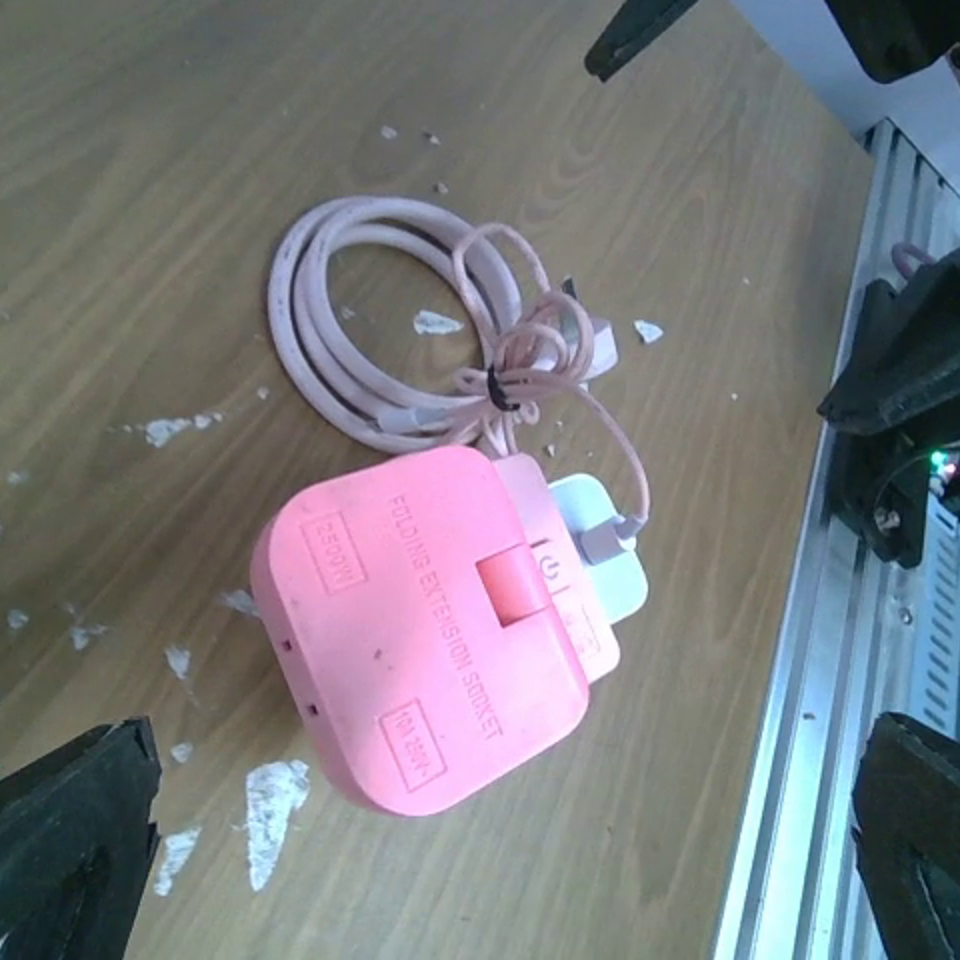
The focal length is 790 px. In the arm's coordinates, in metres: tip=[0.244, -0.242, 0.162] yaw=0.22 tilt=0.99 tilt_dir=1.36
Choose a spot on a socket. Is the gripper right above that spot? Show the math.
Socket: pixel (431, 649)
Where the gripper would land: (349, 790)
Gap right in the image ≈ 0.014 m
Gap up in the image ≈ 0.026 m
Image right, in the arm's axes = (cos(yaw), sin(yaw)) = (cos(0.22), sin(0.22)) = (0.976, 0.218)
Image up, in the arm's axes = (-sin(yaw), cos(yaw)) = (-0.218, 0.976)
Move = gap right × image right + gap up × image up = 0.014 × (0.976, 0.218) + 0.026 × (-0.218, 0.976) = (0.008, 0.028) m
New position = tip + move = (0.244, -0.242) + (0.008, 0.028) = (0.252, -0.214) m
Distance to move = √(0.008² + 0.028²) = 0.029 m
Lined up (within 0.02 m)? 0.029 ≥ 0.02, so no
